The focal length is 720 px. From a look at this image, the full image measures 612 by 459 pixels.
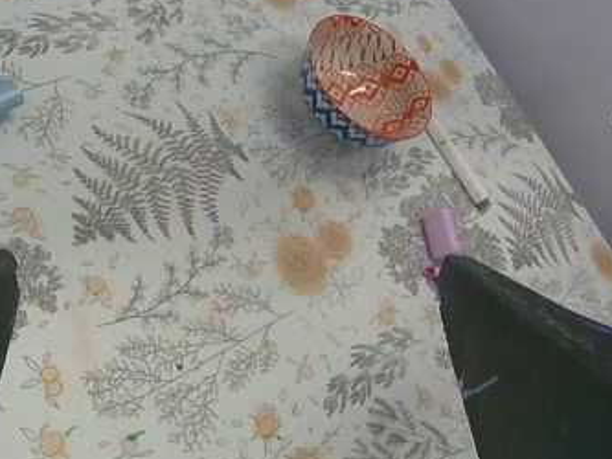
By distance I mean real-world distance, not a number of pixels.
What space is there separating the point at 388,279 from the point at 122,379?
0.230 m

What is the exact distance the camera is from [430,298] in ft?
1.883

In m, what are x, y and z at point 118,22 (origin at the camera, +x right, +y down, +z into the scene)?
(-0.139, -0.154, 0.517)

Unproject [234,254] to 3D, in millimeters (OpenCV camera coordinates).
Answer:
(-49, 16, 487)

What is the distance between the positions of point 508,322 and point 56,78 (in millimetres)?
417

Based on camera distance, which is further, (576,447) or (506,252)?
(506,252)

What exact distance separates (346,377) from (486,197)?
25.5 cm

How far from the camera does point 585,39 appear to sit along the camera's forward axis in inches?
29.74

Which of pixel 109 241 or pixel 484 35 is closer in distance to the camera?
pixel 109 241

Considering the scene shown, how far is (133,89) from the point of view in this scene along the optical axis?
0.497m

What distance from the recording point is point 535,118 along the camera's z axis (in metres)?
0.812

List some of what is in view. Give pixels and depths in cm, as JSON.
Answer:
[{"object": "orange bowl", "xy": [368, 79], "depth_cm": 61.3}, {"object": "lilac cap", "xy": [442, 235], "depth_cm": 58.9}]

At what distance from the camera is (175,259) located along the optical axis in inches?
18.07

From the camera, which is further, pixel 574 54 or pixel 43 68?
pixel 574 54

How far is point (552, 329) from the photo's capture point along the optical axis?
106 millimetres

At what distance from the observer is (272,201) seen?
1.726 ft

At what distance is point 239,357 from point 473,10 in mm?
552

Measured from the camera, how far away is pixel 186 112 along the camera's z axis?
1.692 feet
